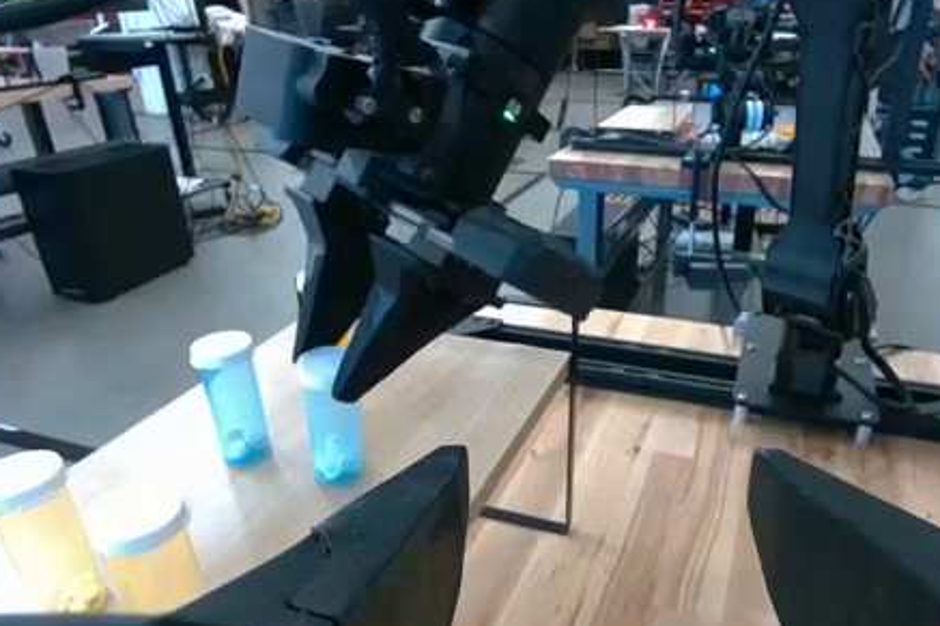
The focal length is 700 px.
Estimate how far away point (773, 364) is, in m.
0.672
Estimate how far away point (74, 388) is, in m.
2.278
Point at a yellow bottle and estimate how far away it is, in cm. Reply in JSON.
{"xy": [18, 487], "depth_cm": 22.9}
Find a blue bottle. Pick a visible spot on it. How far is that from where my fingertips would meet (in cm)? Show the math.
Where the fingertips would meet: pixel (624, 482), depth ≈ 11.0 cm
Blue bottle: pixel (222, 351), depth ≈ 31.4 cm
Forward = object depth - fingertip depth = 31.4 - 11.0 = 20.4 cm
Right of the fingertips ≈ -16.2 cm
Down from the fingertips ≈ -2.3 cm
Total distance = √(forward² + right² + down²) = √(20.4² + (-16.2)² + (-2.3)²) = 26.2 cm
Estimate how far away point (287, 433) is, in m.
0.362
